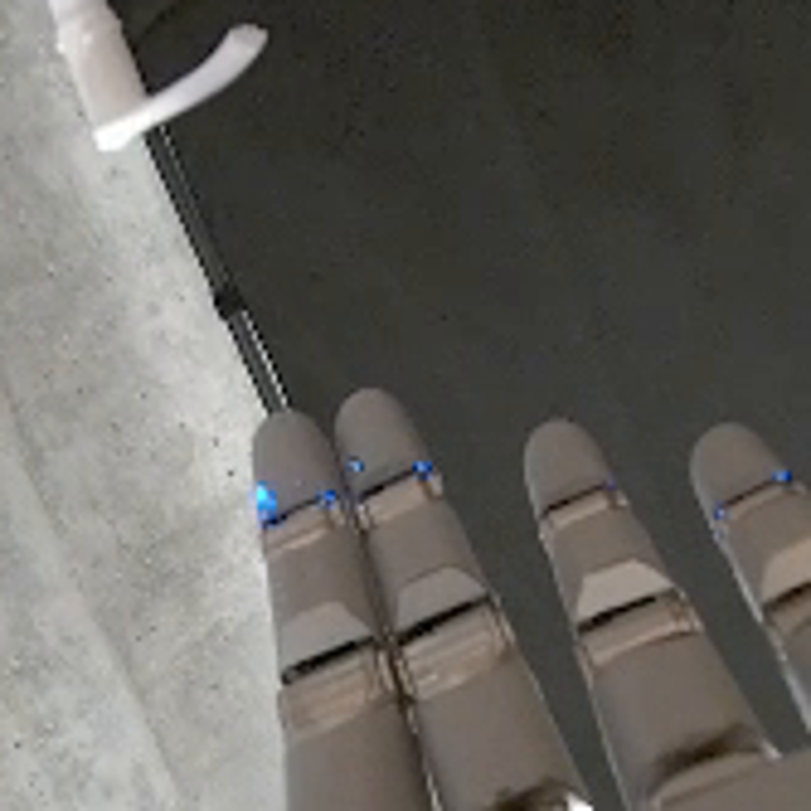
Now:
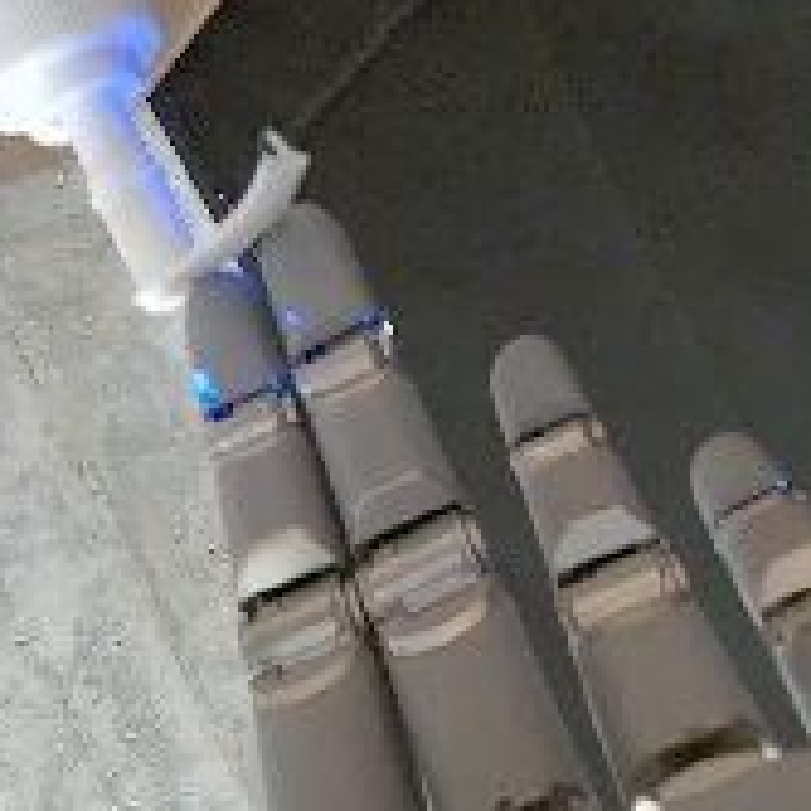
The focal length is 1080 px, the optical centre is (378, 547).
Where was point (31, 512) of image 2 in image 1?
out of view
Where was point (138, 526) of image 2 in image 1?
[7, 357]
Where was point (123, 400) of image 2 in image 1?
out of view
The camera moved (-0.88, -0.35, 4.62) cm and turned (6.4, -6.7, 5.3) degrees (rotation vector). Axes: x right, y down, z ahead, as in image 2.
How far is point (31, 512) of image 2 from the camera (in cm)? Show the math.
Match in image 1: out of view, so can't triangulate
Depth ≈ 103.4 cm
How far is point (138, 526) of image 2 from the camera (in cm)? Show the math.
Match in image 1: (7, 357)
Lens distortion: small, but non-square pixels can throw off triangulation
Depth ≈ 108.3 cm
